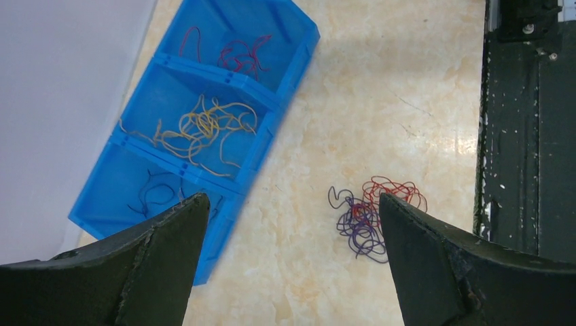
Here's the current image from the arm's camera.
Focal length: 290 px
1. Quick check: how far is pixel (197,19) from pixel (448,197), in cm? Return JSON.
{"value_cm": 52.7}
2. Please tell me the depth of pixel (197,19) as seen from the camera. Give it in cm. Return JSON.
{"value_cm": 54.5}
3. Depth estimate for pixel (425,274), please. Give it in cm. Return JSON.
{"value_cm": 9.6}
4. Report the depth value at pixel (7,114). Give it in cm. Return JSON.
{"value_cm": 50.4}
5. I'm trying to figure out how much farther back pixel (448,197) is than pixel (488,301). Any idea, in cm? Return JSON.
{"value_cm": 34.3}
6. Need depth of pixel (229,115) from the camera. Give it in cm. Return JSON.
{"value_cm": 55.0}
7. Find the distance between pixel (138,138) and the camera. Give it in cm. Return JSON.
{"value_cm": 51.8}
